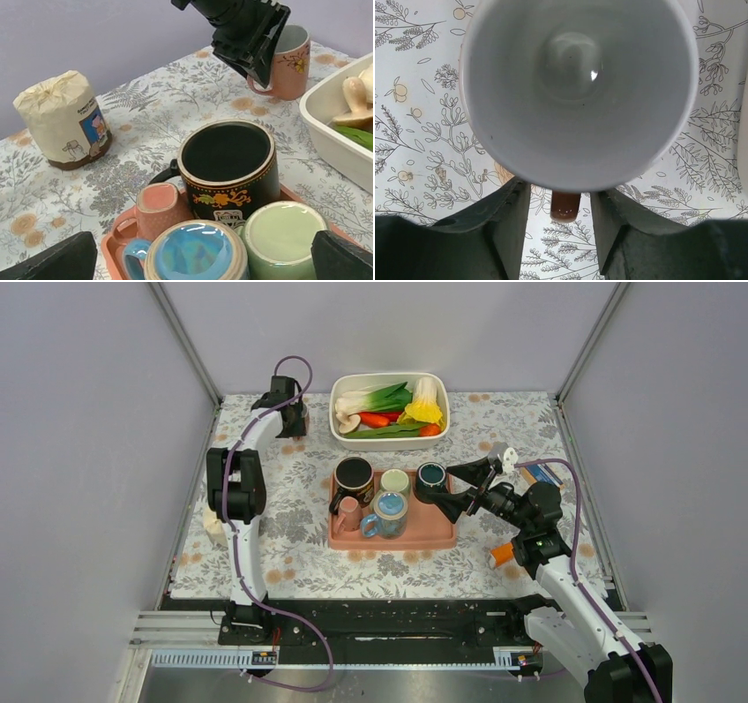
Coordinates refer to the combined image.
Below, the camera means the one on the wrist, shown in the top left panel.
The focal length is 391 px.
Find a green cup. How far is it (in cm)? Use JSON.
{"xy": [281, 255], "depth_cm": 33.0}
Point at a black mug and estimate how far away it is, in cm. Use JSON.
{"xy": [227, 165], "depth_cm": 38.8}
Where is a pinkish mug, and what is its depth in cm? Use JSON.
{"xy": [290, 59], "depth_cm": 61.1}
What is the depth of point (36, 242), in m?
0.533
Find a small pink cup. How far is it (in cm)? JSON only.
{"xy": [160, 210], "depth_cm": 38.9}
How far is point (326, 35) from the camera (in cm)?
77.7
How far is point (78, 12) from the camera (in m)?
0.741
